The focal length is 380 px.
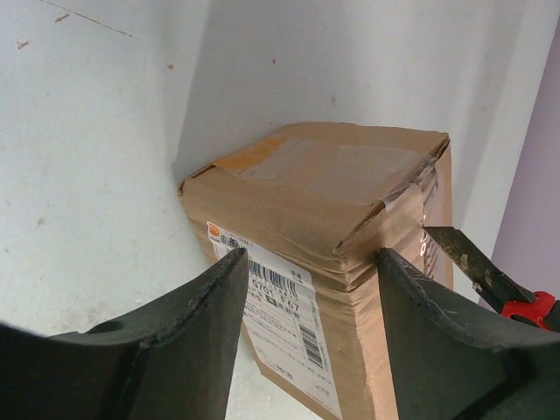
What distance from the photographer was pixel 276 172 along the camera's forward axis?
0.20m

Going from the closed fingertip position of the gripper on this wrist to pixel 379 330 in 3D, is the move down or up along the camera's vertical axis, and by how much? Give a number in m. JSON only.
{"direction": "down", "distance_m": 0.035}

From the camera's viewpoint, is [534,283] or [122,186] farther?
[534,283]

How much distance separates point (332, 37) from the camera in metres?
0.27

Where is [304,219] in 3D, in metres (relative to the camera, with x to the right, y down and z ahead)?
(0.011, 0.004, 0.152)

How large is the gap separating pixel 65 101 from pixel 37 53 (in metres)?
0.02

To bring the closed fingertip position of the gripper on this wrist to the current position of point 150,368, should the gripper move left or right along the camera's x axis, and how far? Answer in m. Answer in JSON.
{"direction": "left", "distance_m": 0.034}

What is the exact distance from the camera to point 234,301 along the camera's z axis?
123 millimetres

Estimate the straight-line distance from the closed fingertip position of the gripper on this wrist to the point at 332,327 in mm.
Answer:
39

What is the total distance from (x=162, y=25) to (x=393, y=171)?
134 mm

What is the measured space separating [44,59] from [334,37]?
0.18m

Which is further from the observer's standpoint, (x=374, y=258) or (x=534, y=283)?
(x=534, y=283)

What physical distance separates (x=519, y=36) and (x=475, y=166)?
205mm

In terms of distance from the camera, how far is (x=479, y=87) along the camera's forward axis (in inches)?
18.35

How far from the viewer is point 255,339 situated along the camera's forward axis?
0.24m

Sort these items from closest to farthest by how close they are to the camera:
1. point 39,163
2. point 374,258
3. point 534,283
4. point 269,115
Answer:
point 374,258 → point 39,163 → point 269,115 → point 534,283

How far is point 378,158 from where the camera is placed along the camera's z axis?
0.582 ft

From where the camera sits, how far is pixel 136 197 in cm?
20.5

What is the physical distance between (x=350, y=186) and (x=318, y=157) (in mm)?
41

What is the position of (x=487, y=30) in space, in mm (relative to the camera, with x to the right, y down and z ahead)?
(259, -225, 441)

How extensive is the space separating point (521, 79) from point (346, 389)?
0.61 metres

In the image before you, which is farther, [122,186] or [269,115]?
[269,115]

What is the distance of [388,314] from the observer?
4.84 inches

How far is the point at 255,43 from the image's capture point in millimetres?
229

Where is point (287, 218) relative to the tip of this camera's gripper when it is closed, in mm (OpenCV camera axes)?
(-10, -15, 10)

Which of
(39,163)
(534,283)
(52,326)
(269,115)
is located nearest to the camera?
(39,163)

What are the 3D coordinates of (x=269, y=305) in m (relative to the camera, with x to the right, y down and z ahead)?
(-0.005, 0.050, 0.199)
